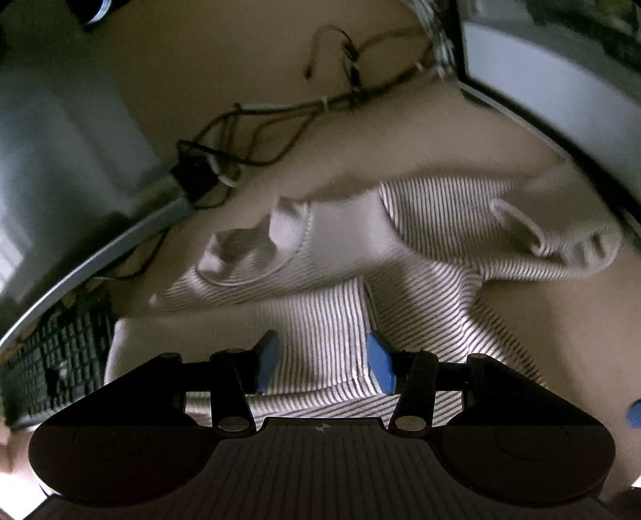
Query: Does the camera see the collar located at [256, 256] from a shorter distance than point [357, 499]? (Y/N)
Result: N
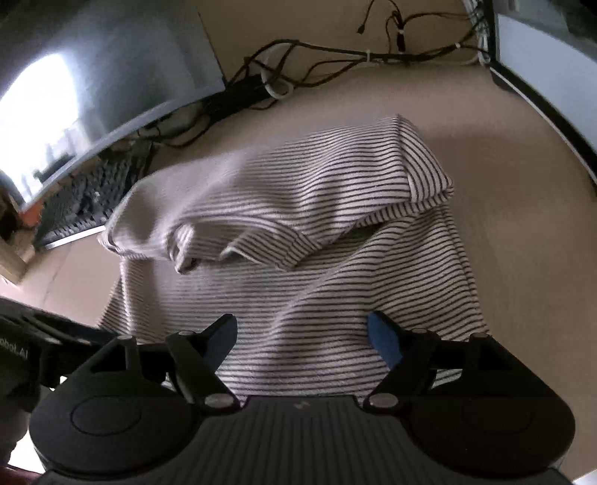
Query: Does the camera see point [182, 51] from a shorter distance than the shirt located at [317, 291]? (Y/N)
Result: N
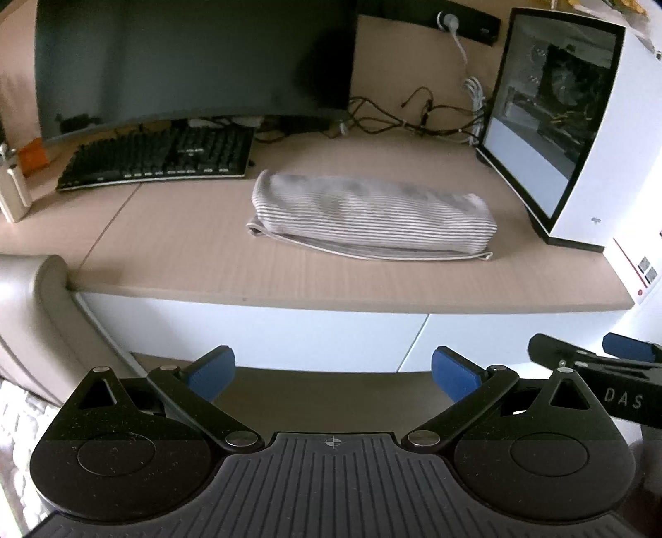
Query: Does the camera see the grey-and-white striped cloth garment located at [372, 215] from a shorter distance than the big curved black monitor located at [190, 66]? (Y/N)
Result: Y
